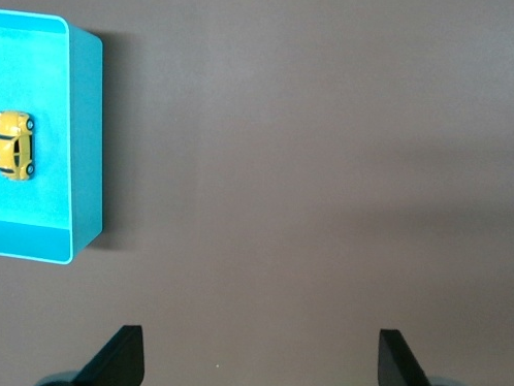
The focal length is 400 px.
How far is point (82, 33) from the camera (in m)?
0.513
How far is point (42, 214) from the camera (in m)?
0.643
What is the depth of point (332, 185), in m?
0.604
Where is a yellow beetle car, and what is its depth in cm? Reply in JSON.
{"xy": [11, 143], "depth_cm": 58.0}
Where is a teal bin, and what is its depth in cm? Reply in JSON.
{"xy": [32, 64], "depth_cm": 58.6}
